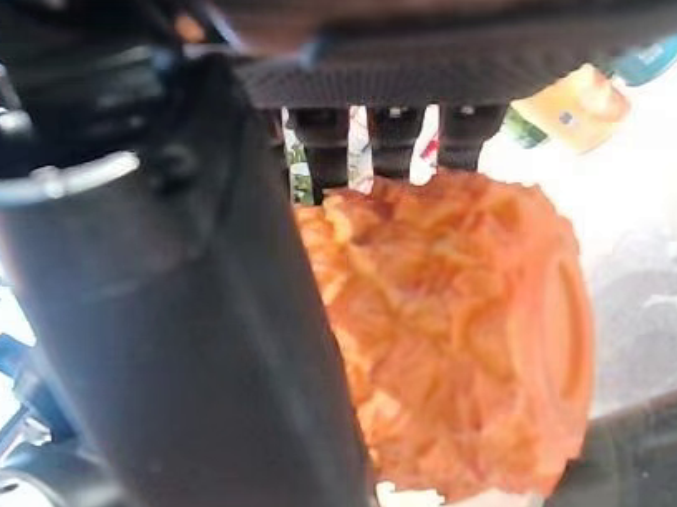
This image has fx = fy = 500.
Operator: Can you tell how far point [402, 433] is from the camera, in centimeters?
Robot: 10.4
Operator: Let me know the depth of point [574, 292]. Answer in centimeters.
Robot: 10.4
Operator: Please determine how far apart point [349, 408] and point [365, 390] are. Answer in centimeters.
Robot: 2.5
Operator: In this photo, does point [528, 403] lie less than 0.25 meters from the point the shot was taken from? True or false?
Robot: True.
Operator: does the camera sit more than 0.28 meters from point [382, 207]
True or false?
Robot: False.
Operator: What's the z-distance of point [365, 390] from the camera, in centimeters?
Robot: 10.4
